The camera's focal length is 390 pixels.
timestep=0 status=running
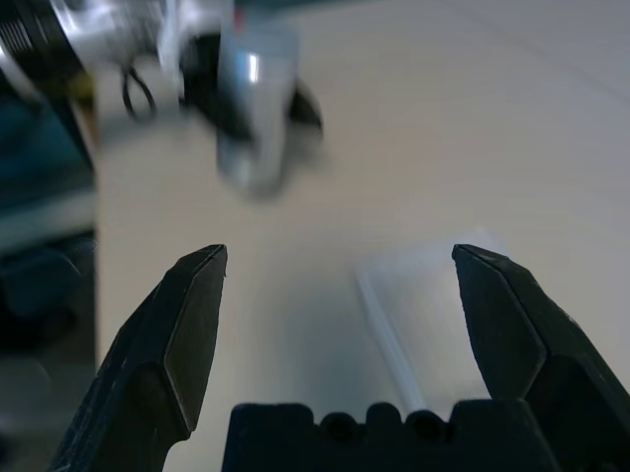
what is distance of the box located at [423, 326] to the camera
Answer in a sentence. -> The box located at [423, 326] is at a depth of 27.4 cm.
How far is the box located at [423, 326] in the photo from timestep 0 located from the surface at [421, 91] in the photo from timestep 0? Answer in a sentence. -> The direct distance between the box located at [423, 326] in the photo from timestep 0 and the surface at [421, 91] in the photo from timestep 0 works out to 33.1 cm.
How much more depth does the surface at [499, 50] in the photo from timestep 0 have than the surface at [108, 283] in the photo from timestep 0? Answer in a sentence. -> Taking the surface at [108, 283] in the photo from timestep 0 as the reference, the surface at [499, 50] in the photo from timestep 0 is farther away by 25.3 cm.
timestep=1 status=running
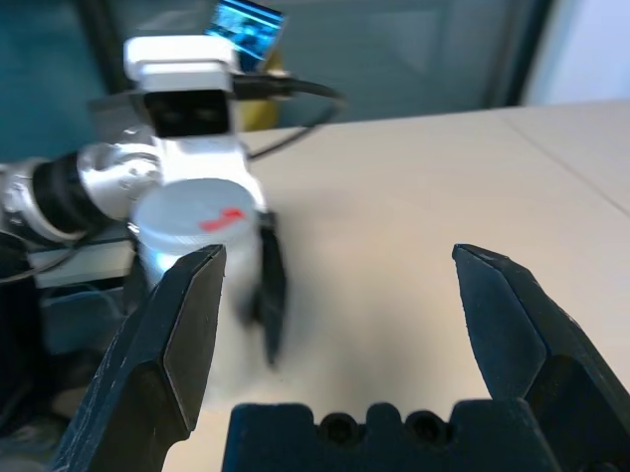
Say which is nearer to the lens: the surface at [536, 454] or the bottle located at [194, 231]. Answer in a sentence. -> Between the surface at [536, 454] and the bottle located at [194, 231], the one more in the foreground is the surface at [536, 454].
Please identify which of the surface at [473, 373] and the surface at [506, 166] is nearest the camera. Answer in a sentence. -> In the depth comparison of the surface at [473, 373] and the surface at [506, 166], the closer one is the surface at [473, 373].
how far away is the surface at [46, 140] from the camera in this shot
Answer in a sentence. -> The range from the camera to the surface at [46, 140] is 104.8 cm.
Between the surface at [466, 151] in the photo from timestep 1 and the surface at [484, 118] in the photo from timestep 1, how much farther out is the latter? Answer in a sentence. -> The additional distance from the camera to the surface at [484, 118] in the photo from timestep 1, beyond the surface at [466, 151] in the photo from timestep 1, is 10.5 cm.
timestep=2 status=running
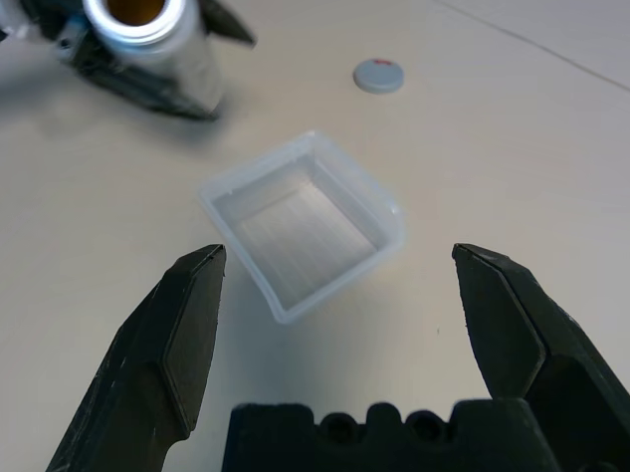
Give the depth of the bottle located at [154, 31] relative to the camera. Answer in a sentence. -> The distance from the camera to the bottle located at [154, 31] is 20.2 cm.
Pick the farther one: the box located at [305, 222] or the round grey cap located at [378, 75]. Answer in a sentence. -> Of the box located at [305, 222] and the round grey cap located at [378, 75], the one sitting further away is the round grey cap.
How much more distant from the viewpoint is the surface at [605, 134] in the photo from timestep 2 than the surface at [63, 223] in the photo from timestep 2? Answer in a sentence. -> The front-to-back separation from the surface at [63, 223] in the photo from timestep 2 back to the surface at [605, 134] in the photo from timestep 2 is 5.5 cm.
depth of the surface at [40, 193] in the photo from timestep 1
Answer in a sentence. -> The depth of the surface at [40, 193] in the photo from timestep 1 is 26.3 cm.
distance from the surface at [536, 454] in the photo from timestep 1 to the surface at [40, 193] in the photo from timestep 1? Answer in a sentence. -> Measured in 3D, the distance from the surface at [536, 454] in the photo from timestep 1 to the surface at [40, 193] in the photo from timestep 1 is 30.8 cm.
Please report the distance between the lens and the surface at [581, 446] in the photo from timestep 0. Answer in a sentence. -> From the look of it, the surface at [581, 446] in the photo from timestep 0 is 7.3 cm from the camera.
